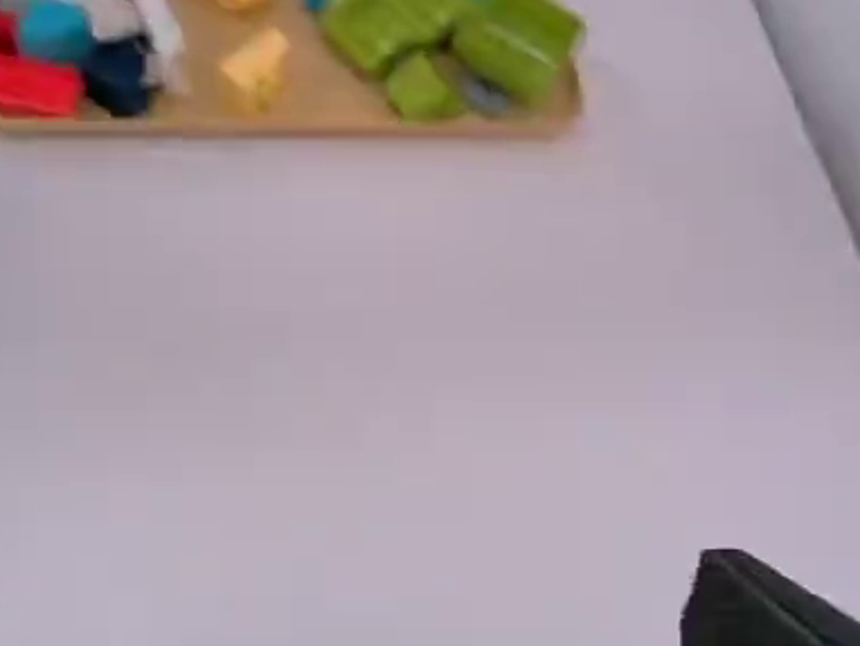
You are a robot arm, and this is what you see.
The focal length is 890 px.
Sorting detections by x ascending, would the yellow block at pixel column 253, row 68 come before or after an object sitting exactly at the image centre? Before.
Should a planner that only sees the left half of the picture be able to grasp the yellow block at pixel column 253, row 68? Yes.
